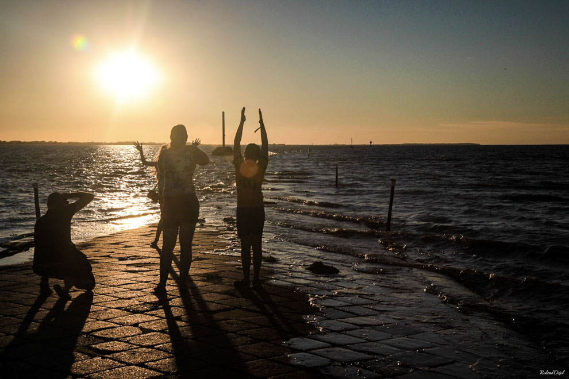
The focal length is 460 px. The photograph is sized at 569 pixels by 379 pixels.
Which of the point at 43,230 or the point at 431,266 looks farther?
the point at 431,266

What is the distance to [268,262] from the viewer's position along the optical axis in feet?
28.7

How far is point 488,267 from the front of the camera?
10492mm

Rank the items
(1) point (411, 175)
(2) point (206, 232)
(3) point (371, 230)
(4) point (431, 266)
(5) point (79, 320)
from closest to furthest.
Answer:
(5) point (79, 320), (4) point (431, 266), (2) point (206, 232), (3) point (371, 230), (1) point (411, 175)

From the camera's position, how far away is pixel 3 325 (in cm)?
485

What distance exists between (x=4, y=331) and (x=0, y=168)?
5880 cm

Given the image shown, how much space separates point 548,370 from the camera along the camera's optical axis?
189 inches

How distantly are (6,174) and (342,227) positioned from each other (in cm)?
3980

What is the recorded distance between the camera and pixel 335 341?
4.71 m

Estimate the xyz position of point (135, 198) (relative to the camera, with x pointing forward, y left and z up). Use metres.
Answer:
(25.34, 8.15, -0.49)

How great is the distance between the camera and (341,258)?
10086mm

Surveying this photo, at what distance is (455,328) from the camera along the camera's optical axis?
5691mm

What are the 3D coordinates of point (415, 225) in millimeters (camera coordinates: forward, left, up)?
(16531, -4684, -1281)

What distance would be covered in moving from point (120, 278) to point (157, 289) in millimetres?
1158

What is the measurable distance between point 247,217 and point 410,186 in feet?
97.1

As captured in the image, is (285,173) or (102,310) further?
(285,173)

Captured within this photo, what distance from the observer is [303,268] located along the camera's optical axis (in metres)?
8.41

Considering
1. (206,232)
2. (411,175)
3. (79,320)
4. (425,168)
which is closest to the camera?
(79,320)

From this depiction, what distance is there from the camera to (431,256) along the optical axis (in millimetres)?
11500

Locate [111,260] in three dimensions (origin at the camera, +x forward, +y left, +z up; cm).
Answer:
(837, 313, -128)

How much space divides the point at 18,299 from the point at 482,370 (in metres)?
5.46

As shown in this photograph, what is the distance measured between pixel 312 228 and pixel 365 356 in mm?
10513

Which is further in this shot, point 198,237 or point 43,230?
point 198,237
